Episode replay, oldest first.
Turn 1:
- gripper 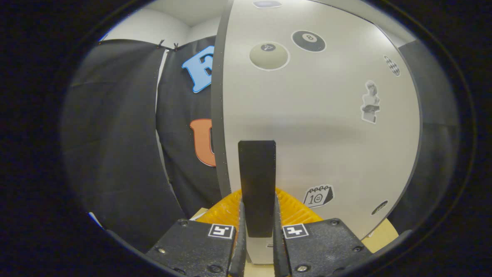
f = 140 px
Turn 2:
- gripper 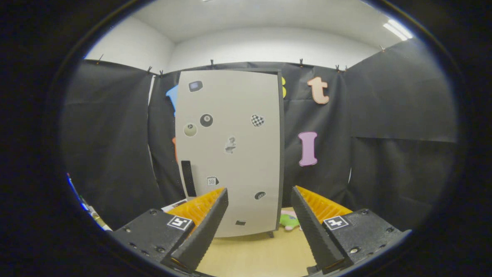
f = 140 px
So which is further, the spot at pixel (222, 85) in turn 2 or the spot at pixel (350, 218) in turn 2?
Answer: The spot at pixel (222, 85) in turn 2.
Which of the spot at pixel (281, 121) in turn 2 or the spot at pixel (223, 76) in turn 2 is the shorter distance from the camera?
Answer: The spot at pixel (223, 76) in turn 2 sits closer.
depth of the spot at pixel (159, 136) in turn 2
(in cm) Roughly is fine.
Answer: About 111 cm.
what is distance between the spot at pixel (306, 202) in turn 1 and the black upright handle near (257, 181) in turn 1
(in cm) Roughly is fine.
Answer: The distance is about 9 cm.
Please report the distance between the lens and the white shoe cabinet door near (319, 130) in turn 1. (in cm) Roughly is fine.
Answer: Depth: 13 cm.
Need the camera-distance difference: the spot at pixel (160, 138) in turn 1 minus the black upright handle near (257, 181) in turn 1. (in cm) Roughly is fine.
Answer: 66 cm.
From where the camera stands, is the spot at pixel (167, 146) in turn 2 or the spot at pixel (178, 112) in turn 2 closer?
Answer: Should be the spot at pixel (178, 112) in turn 2.
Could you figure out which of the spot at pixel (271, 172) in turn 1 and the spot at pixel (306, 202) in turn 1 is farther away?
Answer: The spot at pixel (306, 202) in turn 1 is deeper.
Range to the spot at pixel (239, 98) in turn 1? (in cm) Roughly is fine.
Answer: It's about 15 cm away.
